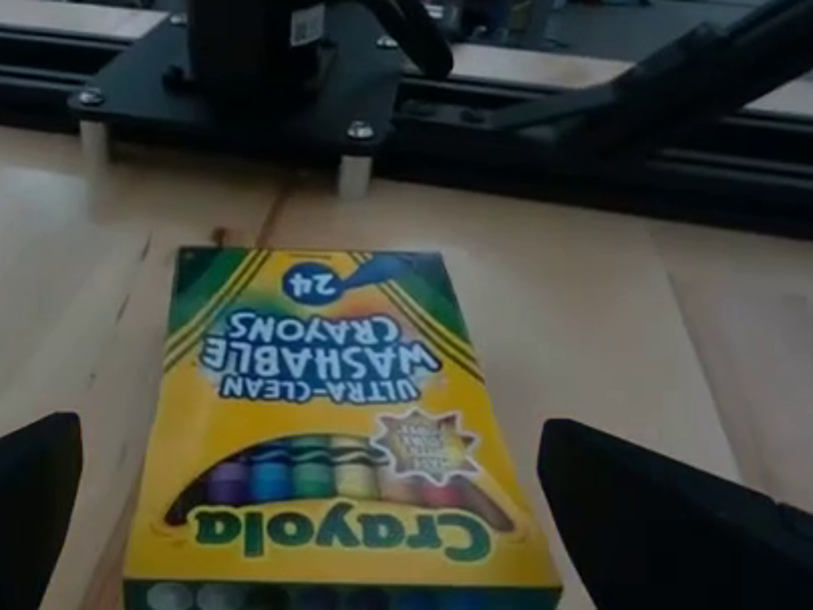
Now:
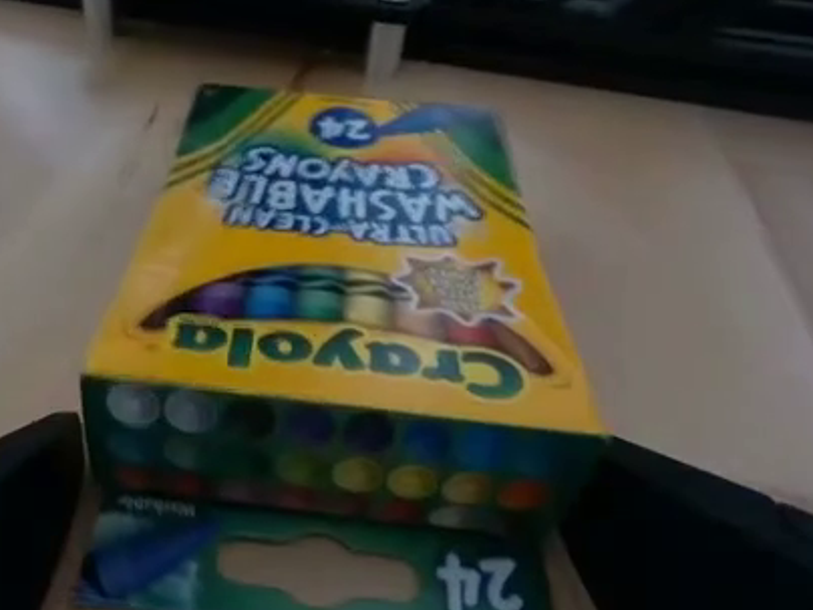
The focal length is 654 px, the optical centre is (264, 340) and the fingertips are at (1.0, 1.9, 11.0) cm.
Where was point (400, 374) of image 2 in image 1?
[388, 546]
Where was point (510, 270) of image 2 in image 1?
[468, 423]
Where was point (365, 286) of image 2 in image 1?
[349, 454]
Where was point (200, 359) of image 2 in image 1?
[221, 551]
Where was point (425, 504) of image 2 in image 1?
out of view
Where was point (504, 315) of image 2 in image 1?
[468, 470]
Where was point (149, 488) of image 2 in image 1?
out of view
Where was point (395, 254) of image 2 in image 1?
[370, 414]
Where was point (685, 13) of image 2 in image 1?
[619, 143]
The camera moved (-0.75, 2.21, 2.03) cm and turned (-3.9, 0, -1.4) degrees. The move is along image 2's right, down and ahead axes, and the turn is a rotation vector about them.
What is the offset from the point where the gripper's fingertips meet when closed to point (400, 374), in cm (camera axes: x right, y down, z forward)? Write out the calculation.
In image 1: (388, 546)
Lens distortion: small
Corrected for the turn = (388, 546) rotated by (3.9, 0, 1.4) degrees = (381, 501)
Parallax in y = 501 - 374 = 127 px
Pixels from centre = 501 - 340 = 161 px
Depth = (focal length × move down - pixels from centre × move ahead) / parallax = (654 × 2.21 - 161 × 2.03) / 127 = (1445.34 - 326.83) / 127 = 1118.51 / 127 = 8.8 cm
Right of the camera = (x - centre x) × depth / focal length = (400 - 264) × 8.8 / 654 = 1.8 cm
Down from the camera = (y - centre y) × depth / focal length = (374 - 340) × 8.8 / 654 = 0.5 cm
Offset = (right, down, depth) - fingertips = (1.8, 0.5, 8.8) - (1.0, 1.9, 11.0) = (0.8, -1.4, -2.2) cm
Is that point where the fingertips would close? no
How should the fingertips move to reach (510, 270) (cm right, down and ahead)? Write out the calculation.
In image 1: (468, 423)
Lens distortion: small
Corrected for the turn = (468, 423) rotated by (3.9, 0, 1.4) degrees = (465, 383)
Parallax in y = 383 - 270 = 113 px
Pixels from centre = 383 - 340 = 43 px
Depth = (focal length × move down - pixels from centre × move ahead) / parallax = (654 × 2.21 - 43 × 2.03) / 113 = (1445.34 - 87.29) / 113 = 1358.05 / 113 = 12.0 cm
Right of the camera = (x - centre x) × depth / focal length = (510 - 264) × 12.0 / 654 = 4.5 cm
Down from the camera = (y - centre y) × depth / focal length = (270 - 340) × 12.0 / 654 = -1.3 cm
Offset = (right, down, depth) - fingertips = (4.5, -1.3, 12.0) - (1.0, 1.9, 11.0) = (3.5, -3.2, 1.0) cm
Is that point where the fingertips would close? no
